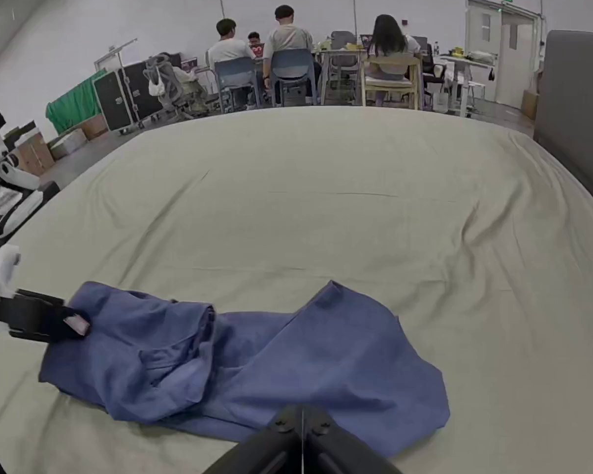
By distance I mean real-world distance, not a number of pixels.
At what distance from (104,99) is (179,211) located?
5614 millimetres

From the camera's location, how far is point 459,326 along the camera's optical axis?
274mm

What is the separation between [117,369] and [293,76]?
3194mm

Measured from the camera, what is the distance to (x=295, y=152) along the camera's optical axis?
28.73 inches

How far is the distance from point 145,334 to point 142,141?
1.321 meters

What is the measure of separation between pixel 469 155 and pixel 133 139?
62.13 inches

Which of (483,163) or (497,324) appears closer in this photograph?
(497,324)

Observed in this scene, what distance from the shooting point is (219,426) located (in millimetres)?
182

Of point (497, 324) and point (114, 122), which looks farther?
point (114, 122)

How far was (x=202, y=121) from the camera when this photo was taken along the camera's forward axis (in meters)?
1.319

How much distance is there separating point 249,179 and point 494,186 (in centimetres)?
55.2

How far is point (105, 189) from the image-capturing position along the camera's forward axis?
79.1 centimetres

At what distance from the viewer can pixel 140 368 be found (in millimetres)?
232

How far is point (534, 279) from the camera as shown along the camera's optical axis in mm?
312

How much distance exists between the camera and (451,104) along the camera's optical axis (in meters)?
3.080

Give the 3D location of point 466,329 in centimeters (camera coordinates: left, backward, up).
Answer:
(-19.6, -27.0, -9.8)

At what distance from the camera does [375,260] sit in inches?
14.79

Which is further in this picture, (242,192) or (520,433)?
(242,192)

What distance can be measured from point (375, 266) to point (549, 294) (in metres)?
0.270

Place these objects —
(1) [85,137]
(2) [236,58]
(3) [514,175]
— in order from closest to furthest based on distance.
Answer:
(3) [514,175], (2) [236,58], (1) [85,137]

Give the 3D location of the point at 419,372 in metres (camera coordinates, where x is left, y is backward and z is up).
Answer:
(-0.095, -0.183, -0.100)

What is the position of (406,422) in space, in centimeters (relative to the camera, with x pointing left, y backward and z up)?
(-7.9, -15.7, -12.7)

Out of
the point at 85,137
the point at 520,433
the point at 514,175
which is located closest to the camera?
the point at 520,433
